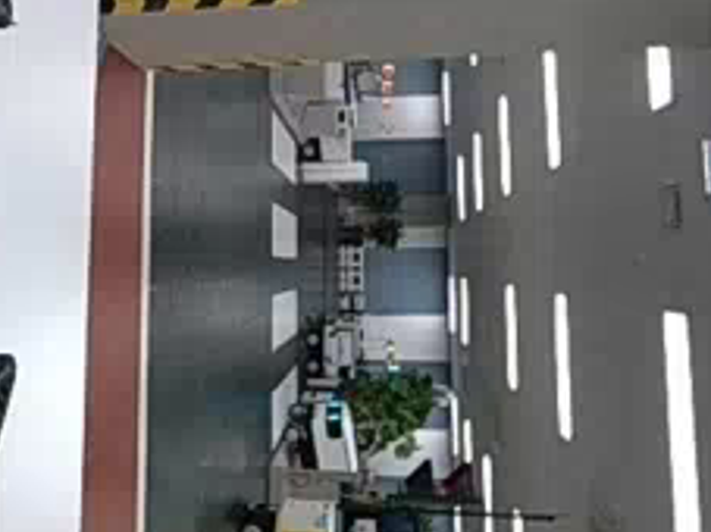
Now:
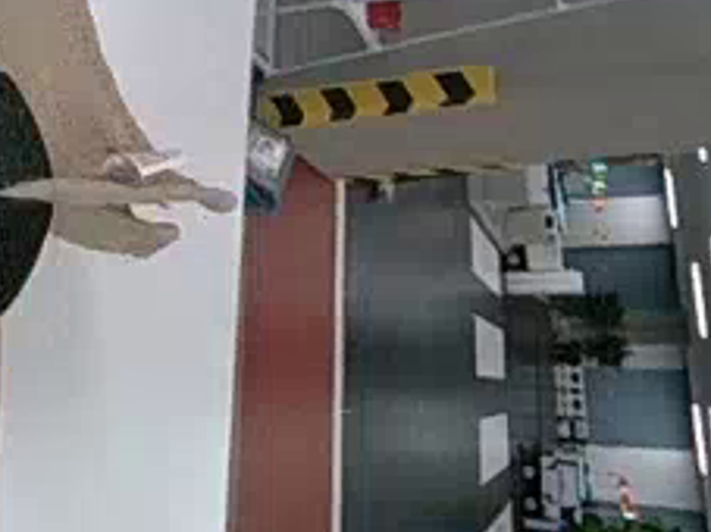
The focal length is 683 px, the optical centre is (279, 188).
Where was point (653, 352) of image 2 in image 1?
[421, 233]
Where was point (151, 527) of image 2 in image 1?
[40, 331]
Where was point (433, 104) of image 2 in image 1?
[242, 3]
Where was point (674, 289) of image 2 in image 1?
[443, 178]
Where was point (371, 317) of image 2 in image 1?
[178, 203]
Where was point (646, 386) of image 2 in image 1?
[415, 262]
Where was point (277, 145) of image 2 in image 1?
hidden
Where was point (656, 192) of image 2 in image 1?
[434, 92]
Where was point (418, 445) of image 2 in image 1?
[218, 318]
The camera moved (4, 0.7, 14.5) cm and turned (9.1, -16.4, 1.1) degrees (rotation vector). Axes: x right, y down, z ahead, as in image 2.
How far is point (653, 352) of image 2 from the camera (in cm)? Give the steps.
Same point in image 1: (421, 233)
Lens distortion: small
With the camera's turn undone = (421, 233) rotated by (-9.1, 16.4, -1.1) degrees = (654, 351)
Shift in x = 654 − 653 = 1 px, too small to triangulate
Depth ≈ 1171.5 cm
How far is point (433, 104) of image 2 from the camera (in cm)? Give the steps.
Same point in image 1: (242, 3)
Lens distortion: small
With the camera's turn undone = (242, 3) rotated by (-9.1, 16.4, -1.1) degrees = (436, 112)
Shift in y = 112 − 104 = 8 px, too small to triangulate
Depth ≈ 214.0 cm
